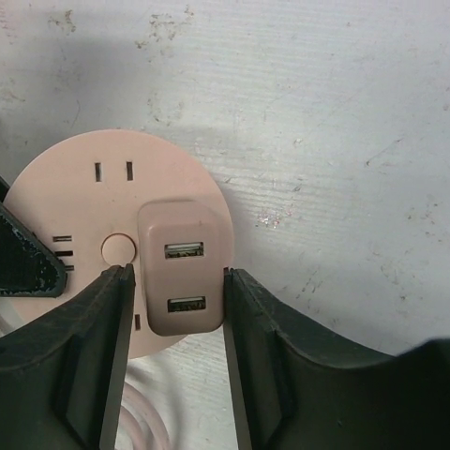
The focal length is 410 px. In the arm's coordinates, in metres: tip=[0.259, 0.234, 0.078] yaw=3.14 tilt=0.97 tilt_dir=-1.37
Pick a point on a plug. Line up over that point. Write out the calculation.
Plug: pixel (179, 227)
Going straight down, the gripper lands at: (175, 274)
Offset right in the image ≈ 0.006 m
Offset up in the image ≈ 0.016 m
Image right, in the arm's axes = (cos(yaw), sin(yaw)) = (cos(3.14), sin(3.14)) = (-1.000, 0.002)
Image up, in the arm's axes = (-sin(yaw), cos(yaw)) = (-0.002, -1.000)
Move = offset right * image right + offset up * image up = 0.006 * (-1.000, 0.002) + 0.016 * (-0.002, -1.000) = (-0.006, -0.016) m
Goal = tip + move = (0.259, 0.234) + (-0.006, -0.016) = (0.253, 0.218) m
Distance to move = sqrt((-0.006)^2 + (-0.016)^2) = 0.017 m
Lined up before moving (within 0.02 m)? 0.017 < 0.02, so yes
